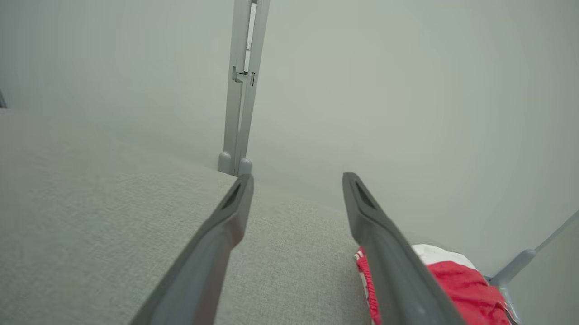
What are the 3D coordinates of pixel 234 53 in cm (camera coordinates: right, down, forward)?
(-13.6, -28.1, 57.5)

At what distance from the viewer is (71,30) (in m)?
0.634

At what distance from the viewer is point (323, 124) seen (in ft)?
1.994

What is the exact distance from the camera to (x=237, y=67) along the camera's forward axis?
59.1cm

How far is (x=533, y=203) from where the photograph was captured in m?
0.576

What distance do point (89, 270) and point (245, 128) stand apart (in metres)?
0.503

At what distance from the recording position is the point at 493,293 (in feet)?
0.799

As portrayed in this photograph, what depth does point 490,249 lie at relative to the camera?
0.670 metres

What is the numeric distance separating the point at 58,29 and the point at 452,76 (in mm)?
1106

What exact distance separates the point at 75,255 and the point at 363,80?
1.935 ft

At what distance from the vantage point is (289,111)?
2.008 feet

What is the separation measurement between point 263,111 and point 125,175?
37.6 cm

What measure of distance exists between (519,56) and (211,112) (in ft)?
2.498

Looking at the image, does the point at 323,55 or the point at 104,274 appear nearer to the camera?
the point at 104,274

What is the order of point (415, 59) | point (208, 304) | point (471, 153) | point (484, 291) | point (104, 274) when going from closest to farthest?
point (208, 304) < point (104, 274) < point (484, 291) < point (415, 59) < point (471, 153)

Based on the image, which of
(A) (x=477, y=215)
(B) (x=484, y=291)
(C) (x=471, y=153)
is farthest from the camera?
(A) (x=477, y=215)

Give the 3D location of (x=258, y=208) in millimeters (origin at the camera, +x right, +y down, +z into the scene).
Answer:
(-46, 74, 354)

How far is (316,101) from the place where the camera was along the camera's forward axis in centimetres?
58.5

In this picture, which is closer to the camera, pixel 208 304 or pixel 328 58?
pixel 208 304

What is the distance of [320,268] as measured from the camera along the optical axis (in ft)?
0.930

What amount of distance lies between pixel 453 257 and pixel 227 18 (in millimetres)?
643

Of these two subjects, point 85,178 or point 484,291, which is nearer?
point 484,291

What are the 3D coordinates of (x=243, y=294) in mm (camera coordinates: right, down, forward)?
(-46, 139, 233)
